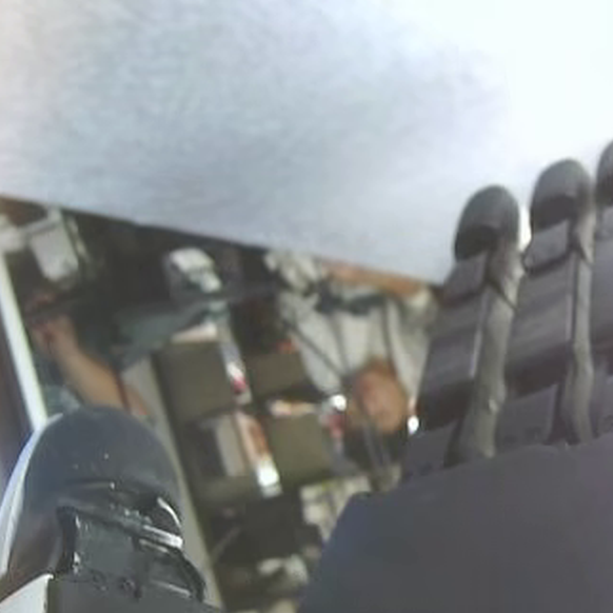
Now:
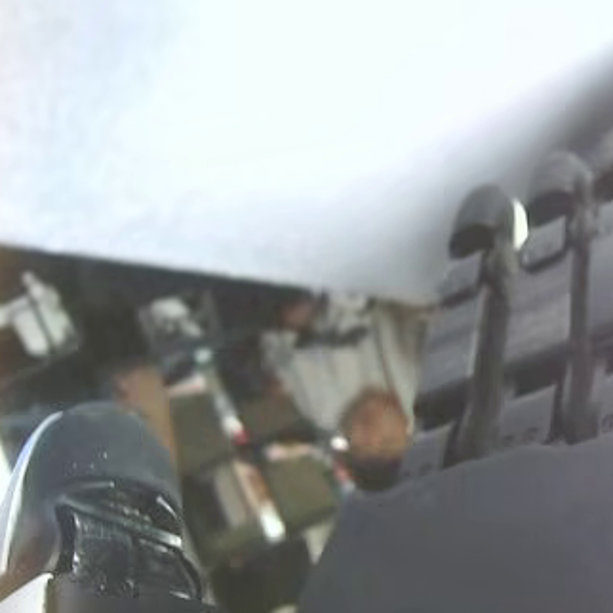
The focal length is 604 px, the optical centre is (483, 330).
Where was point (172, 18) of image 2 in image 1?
[318, 31]
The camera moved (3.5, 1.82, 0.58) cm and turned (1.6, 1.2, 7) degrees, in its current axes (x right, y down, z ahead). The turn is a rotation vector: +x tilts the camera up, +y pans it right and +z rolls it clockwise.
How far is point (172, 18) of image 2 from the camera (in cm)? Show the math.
Same point in image 1: (318, 31)
Lens distortion: too large to triangulate
Depth ≈ 21.1 cm
